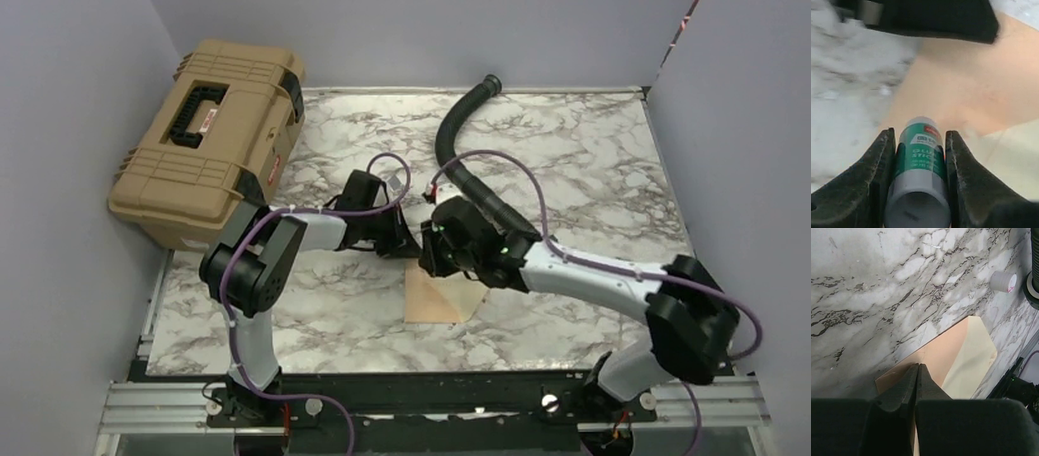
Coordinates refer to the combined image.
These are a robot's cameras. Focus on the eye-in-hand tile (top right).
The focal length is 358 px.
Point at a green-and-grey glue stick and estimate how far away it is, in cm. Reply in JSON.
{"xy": [918, 176], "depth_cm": 10.5}
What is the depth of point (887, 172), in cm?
11.1
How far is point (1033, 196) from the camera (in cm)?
22.5
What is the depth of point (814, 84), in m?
0.253
